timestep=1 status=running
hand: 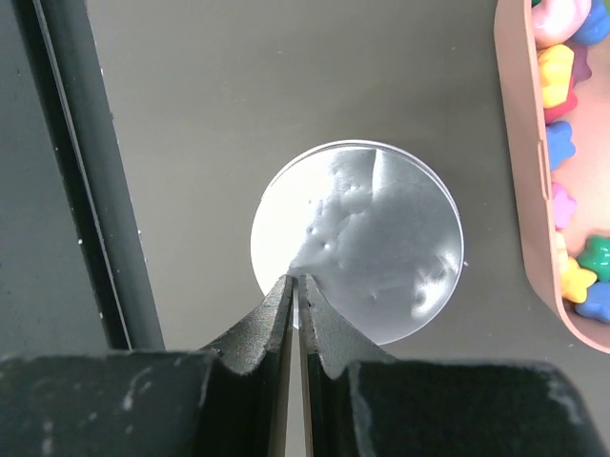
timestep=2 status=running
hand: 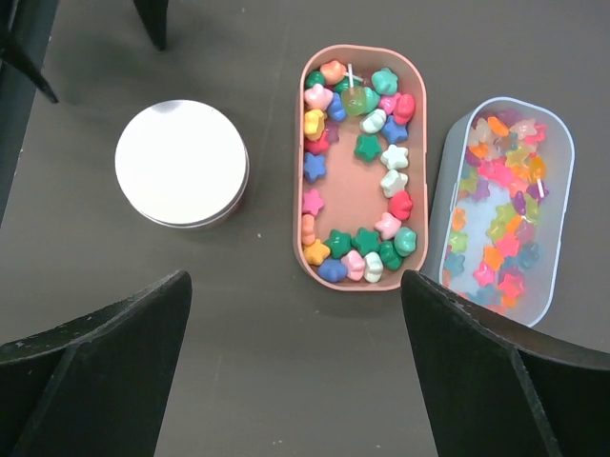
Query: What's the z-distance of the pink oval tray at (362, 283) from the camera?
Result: 303 millimetres
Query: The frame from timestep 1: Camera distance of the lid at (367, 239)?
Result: 140 millimetres
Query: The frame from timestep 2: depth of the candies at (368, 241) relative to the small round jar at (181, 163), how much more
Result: 65 millimetres
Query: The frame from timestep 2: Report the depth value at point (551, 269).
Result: 304 millimetres
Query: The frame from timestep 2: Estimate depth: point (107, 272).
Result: 290 millimetres
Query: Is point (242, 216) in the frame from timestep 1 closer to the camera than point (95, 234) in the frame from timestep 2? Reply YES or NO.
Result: YES
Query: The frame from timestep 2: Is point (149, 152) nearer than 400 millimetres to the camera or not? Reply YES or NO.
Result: YES
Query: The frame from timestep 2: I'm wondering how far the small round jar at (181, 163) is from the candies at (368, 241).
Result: 155 millimetres
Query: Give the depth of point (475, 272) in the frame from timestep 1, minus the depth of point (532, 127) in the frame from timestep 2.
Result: -113 millimetres
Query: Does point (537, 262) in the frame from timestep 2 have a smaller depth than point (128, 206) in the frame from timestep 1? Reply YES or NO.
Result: NO
